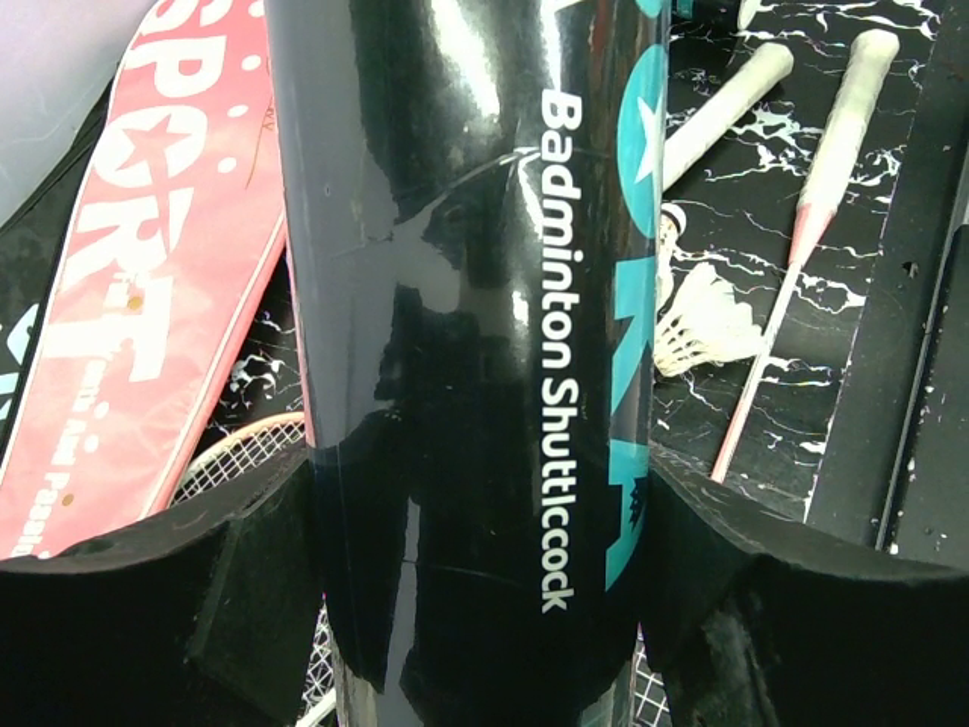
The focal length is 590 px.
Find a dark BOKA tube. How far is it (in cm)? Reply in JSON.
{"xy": [473, 143], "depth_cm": 7.8}
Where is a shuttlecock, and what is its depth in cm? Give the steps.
Location: (704, 329)
Opposite edges: (689, 273), (711, 361)
Size in pixels = sqrt((711 - 689)**2 + (361 - 273)**2) = 91 px
Actual size ~ 5.4 cm
Depth = focal length * actual size / size in pixels = 590 * 5.4 / 91 = 35.0 cm
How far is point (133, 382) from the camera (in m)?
0.41
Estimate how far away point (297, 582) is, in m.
0.11
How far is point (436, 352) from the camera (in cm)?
8.5
